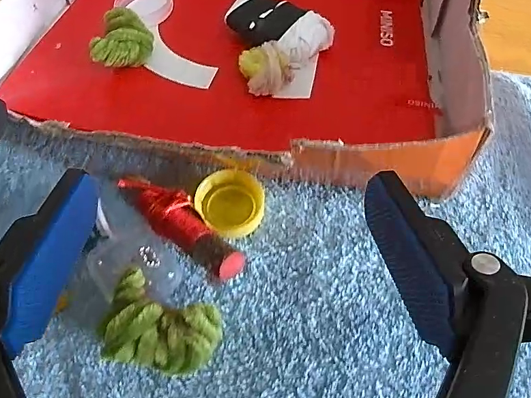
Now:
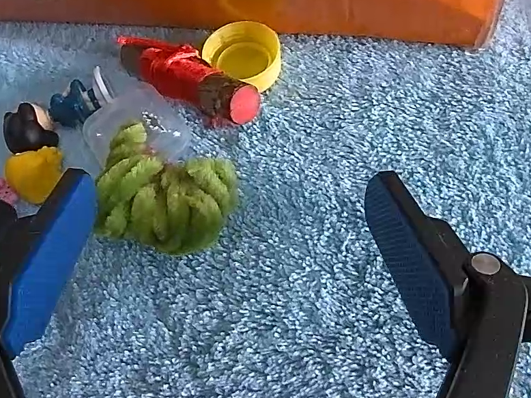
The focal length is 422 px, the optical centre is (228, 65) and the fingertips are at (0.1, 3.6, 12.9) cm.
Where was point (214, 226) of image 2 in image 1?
[205, 358]
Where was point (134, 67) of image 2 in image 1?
[132, 201]
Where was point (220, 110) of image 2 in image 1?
[210, 269]
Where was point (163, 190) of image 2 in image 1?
[164, 331]
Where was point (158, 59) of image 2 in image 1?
[155, 205]
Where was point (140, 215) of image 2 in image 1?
[145, 350]
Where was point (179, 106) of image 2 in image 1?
[172, 247]
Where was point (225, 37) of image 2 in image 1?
[215, 181]
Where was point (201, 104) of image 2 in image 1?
[194, 257]
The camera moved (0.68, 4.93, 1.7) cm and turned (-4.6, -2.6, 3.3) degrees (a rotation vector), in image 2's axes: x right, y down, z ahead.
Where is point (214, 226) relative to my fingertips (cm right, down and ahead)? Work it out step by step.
In image 1: (205, 358)
Lens distortion: too large to triangulate
Estimated depth: about 11.5 cm
Right of the camera: about -0.4 cm
Down from the camera: about 4.6 cm
Offset = (right, down, depth) - fingertips = (-0.4, 4.6, 11.5) - (0.1, 3.6, 12.9) = (-0.5, 1.0, -1.4) cm
If I closed now, would that point be between the fingertips? yes
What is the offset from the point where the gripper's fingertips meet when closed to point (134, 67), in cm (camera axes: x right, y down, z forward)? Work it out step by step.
In image 1: (132, 201)
Lens distortion: too large to triangulate
Estimated depth: about 17.1 cm
Right of the camera = (x - centre x) * depth / focal length = (134 - 228) * 17.1 / 422 = -3.8 cm
Down from the camera = (y - centre y) * depth / focal length = (67 - 65) * 17.1 / 422 = 0.1 cm
Offset = (right, down, depth) - fingertips = (-3.8, 0.1, 17.1) - (0.1, 3.6, 12.9) = (-3.9, -3.5, 4.2) cm
If I closed now, would that point be between the fingertips? no
